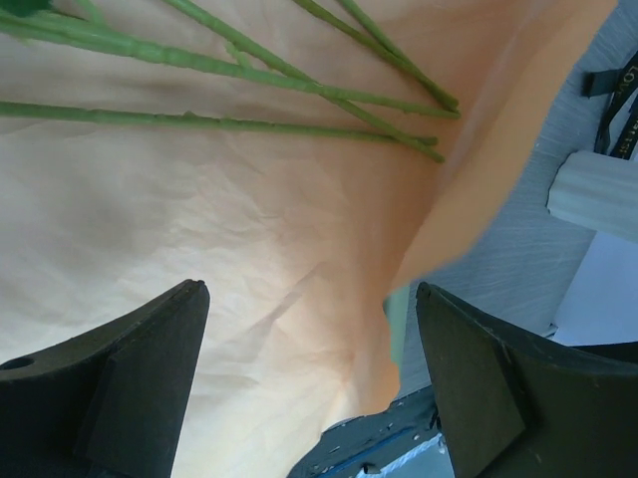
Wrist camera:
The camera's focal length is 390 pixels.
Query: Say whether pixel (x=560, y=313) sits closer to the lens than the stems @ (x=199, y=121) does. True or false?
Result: False
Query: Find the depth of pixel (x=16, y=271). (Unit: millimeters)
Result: 148 mm
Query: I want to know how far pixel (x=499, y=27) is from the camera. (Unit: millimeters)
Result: 272 mm
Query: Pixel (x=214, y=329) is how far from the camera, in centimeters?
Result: 22.1 cm
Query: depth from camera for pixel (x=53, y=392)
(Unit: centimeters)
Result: 6.1 cm
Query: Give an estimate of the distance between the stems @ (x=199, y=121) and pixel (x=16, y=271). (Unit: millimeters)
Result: 92 mm
